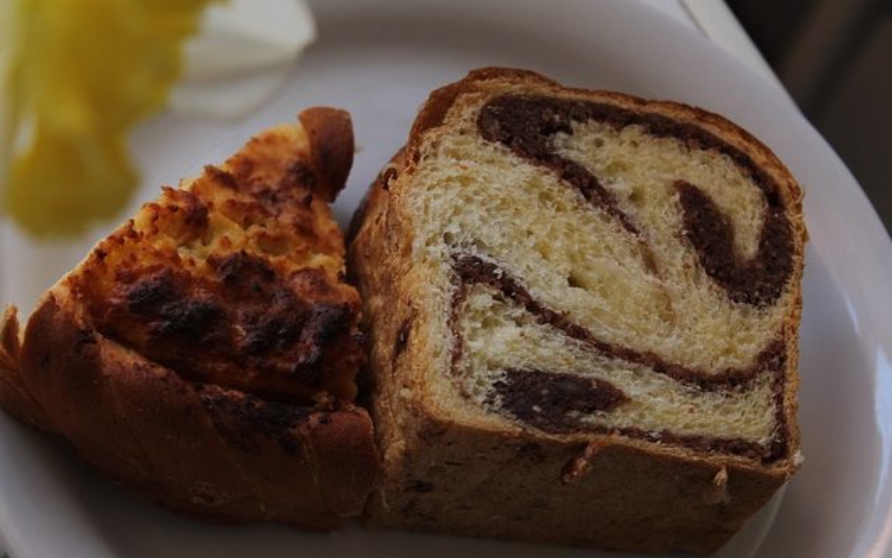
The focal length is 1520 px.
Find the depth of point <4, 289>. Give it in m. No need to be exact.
0.36 m
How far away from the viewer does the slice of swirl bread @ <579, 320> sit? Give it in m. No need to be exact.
0.36 m
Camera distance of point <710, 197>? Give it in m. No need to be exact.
0.39 m
